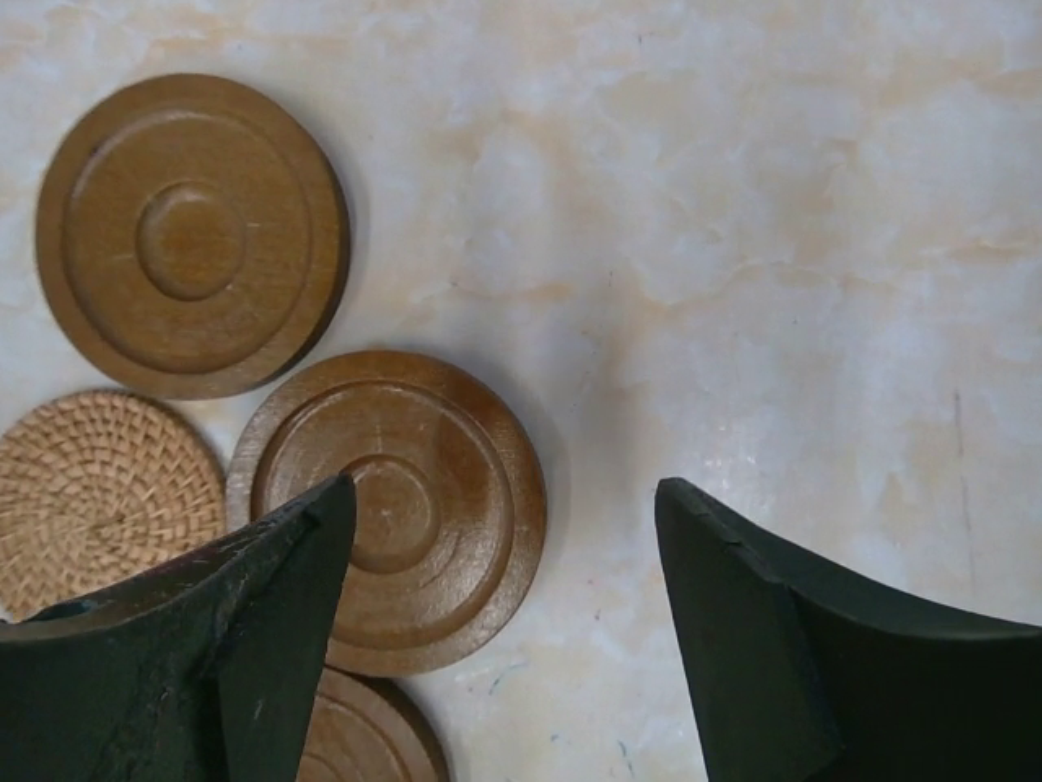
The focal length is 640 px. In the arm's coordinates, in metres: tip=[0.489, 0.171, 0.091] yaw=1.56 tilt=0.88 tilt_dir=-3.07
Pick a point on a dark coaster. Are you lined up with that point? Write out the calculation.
Dark coaster: at (393, 491)
Spot straight below the gripper: (525, 459)
Offset right in the image ~ -0.045 m
Offset up in the image ~ -0.011 m
Image right, in the arm's axes = (cos(yaw), sin(yaw)) = (cos(1.56), sin(1.56)) = (0.011, 1.000)
Image up, in the arm's axes = (-sin(yaw), cos(yaw)) = (-1.000, 0.011)
Move = offset right * image right + offset up * image up = -0.045 * (0.011, 1.000) + (-0.011) * (-1.000, 0.011) = (0.011, -0.045) m
Target = tip + move = (0.489, 0.171) + (0.011, -0.045) = (0.500, 0.126) m
Length of the move = sqrt(0.011**2 + (-0.045)**2) = 0.046 m
Lined up (within 0.02 m)? 0.046 >= 0.02, so no
